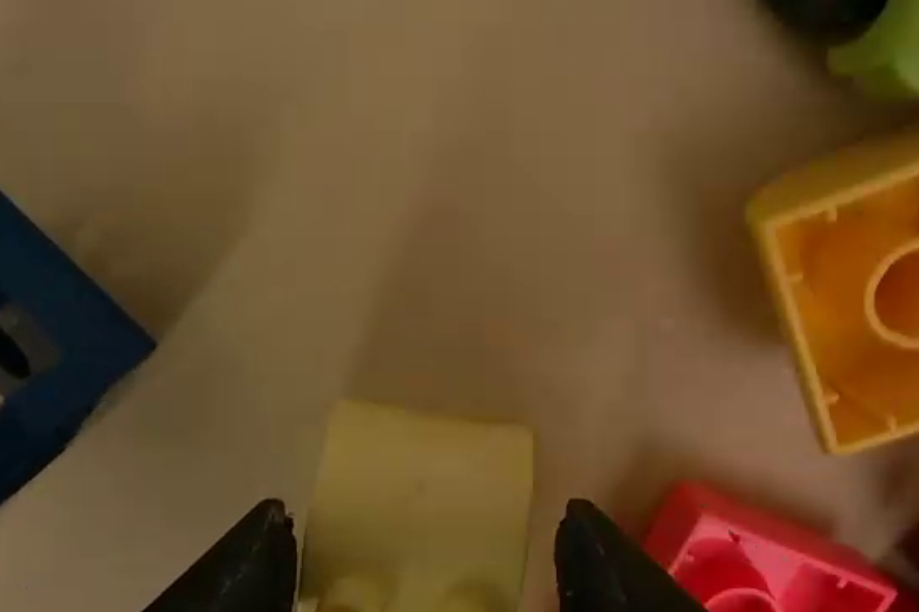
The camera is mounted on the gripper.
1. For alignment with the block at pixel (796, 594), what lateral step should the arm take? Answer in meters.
right 0.058
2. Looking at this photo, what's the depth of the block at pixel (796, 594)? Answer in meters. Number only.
0.100
